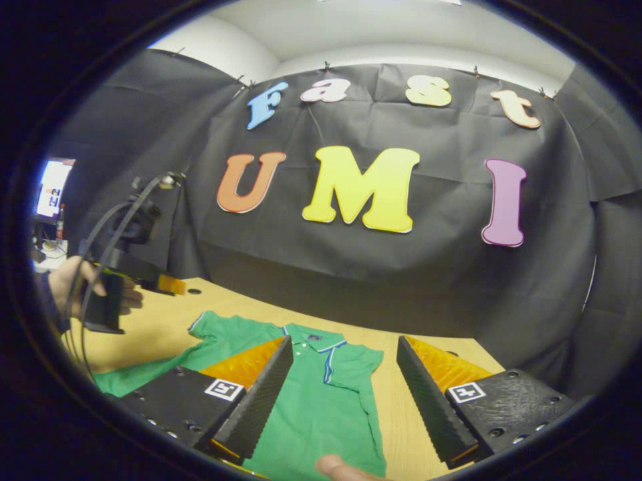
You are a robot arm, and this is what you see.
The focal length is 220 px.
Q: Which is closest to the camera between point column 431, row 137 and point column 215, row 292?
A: Point column 431, row 137
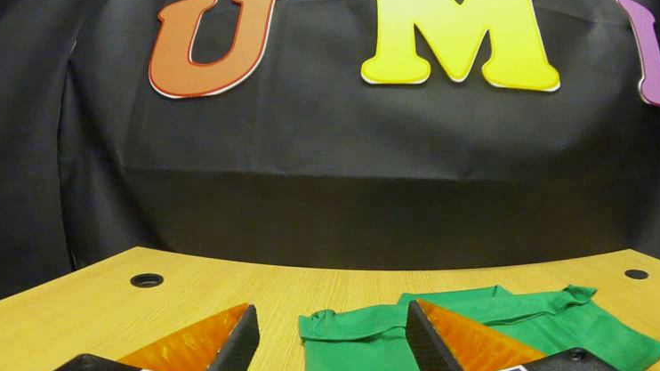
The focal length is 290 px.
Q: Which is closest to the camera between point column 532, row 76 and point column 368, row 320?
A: Point column 368, row 320
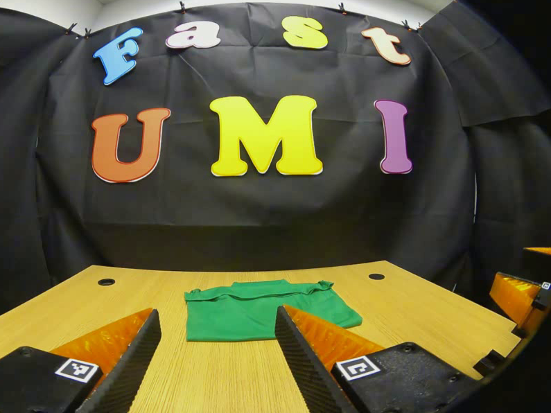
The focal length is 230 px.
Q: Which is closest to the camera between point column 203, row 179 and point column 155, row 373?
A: Point column 155, row 373
